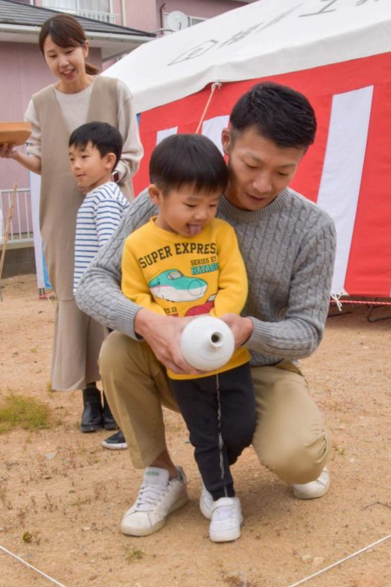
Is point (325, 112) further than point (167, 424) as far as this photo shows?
Yes

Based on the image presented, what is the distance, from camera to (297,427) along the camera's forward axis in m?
2.05

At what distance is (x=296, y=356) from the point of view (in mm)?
2030

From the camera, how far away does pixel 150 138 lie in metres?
6.53

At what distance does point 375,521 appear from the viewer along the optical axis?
2105 mm

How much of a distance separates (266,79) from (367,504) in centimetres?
395

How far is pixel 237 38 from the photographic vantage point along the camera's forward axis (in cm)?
633

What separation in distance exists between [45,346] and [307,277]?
3.19 metres

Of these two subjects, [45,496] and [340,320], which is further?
[340,320]

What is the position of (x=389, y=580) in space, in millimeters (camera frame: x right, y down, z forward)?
(447, 660, 1779)

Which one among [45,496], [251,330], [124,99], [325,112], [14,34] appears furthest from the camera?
[14,34]

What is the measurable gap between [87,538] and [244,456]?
0.76 m

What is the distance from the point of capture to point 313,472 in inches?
82.2

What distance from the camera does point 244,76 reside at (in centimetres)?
563

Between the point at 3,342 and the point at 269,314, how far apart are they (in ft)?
11.4

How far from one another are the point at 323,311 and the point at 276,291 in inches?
5.7

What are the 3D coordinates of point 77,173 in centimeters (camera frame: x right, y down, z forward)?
(-42, -43, 281)

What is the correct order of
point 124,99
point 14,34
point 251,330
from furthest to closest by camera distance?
point 14,34 > point 124,99 > point 251,330

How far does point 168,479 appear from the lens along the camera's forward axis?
2.25 meters

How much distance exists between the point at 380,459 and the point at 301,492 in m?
0.44

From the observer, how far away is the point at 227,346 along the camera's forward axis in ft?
5.74

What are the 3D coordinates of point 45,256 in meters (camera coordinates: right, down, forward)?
(-0.60, -0.15, 3.17)

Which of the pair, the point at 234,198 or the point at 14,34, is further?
the point at 14,34
